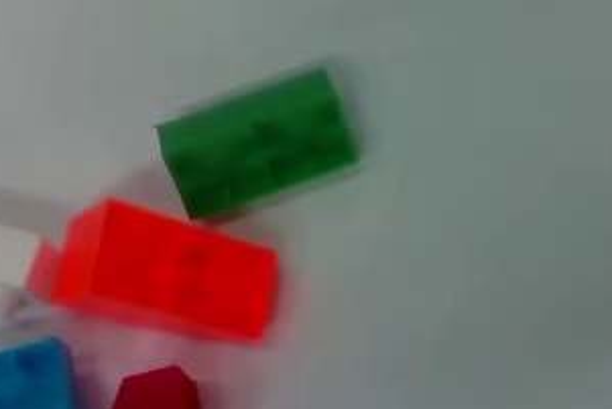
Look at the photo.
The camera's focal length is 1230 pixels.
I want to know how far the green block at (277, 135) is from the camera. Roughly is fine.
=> 8 in
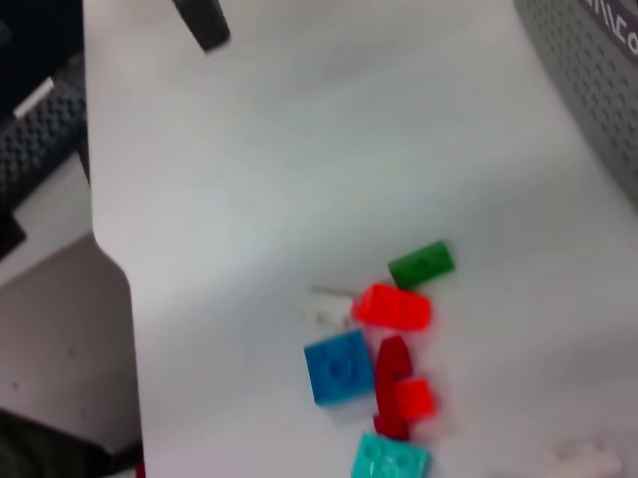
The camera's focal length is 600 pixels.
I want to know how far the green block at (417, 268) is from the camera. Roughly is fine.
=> 13 in
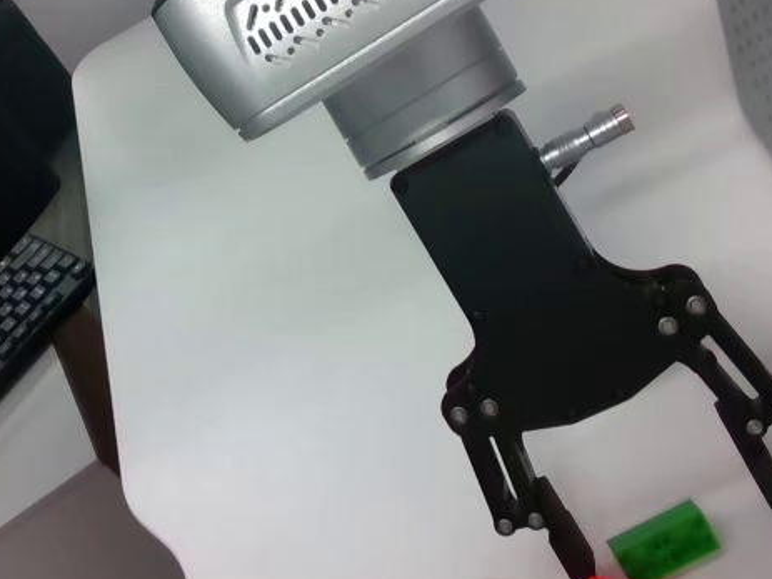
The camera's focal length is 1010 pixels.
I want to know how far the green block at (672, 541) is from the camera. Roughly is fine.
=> 13 in
